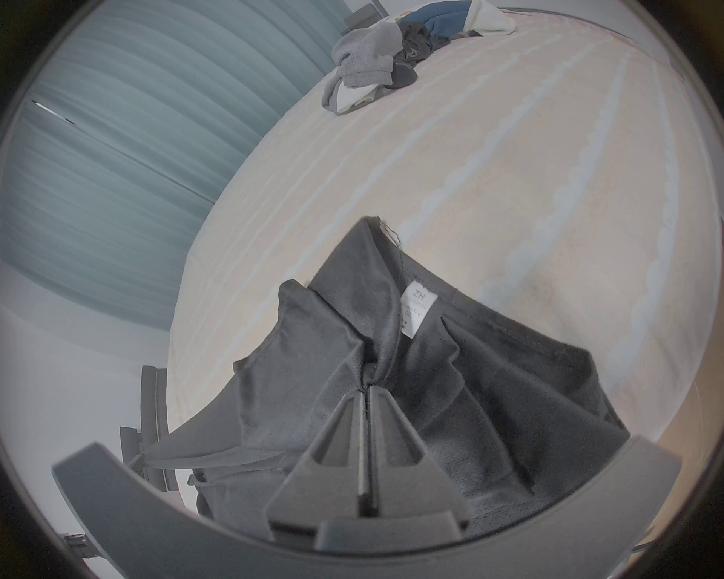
Along the optical axis, what's the offset from the point at (419, 255) to the point at (252, 198), in mm? Say it as you would aloud. Answer: Two hundred seventy-nine millimetres
Along the optical axis, what's the offset from the point at (259, 446) to the point at (417, 114), in mm? Say it as you would aloud. Answer: Forty-seven millimetres
Along the optical axis, what's the offset from the point at (402, 305) to the point at (346, 259), in mm? Say it as you would aloud. Answer: Twenty-three millimetres
How far back from the lens is the point at (327, 293), in mm? Say it as you would aloud. Answer: One hundred fifty-two millimetres
Between the point at (417, 114) and the point at (252, 198), what's the distance, in mm? Say it as you would aloud. Answer: Four hundred two millimetres
I'm wondering how far the point at (259, 446) is from the point at (402, 305). Give it in mm. Say it as you would aloud. Answer: One hundred seventy-eight millimetres
